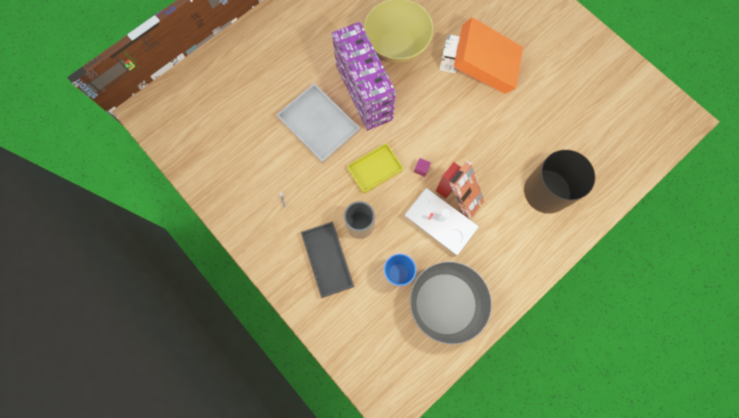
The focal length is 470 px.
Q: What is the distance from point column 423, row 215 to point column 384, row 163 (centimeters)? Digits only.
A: 17.2
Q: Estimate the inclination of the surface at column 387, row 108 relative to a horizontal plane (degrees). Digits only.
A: 90
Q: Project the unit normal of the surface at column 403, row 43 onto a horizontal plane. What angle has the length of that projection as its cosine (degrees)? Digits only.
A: 90
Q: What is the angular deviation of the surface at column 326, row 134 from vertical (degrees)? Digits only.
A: 90
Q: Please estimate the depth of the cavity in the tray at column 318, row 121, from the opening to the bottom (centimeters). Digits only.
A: 1.8
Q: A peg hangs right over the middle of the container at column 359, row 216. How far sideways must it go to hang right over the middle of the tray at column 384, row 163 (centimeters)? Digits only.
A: 14.6
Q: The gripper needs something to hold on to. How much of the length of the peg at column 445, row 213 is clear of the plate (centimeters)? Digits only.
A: 5.3
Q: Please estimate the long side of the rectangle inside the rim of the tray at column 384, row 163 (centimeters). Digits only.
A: 11.2
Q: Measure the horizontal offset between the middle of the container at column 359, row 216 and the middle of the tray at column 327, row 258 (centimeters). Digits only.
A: 11.5
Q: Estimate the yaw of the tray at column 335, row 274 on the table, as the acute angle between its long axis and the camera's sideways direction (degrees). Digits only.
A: 71
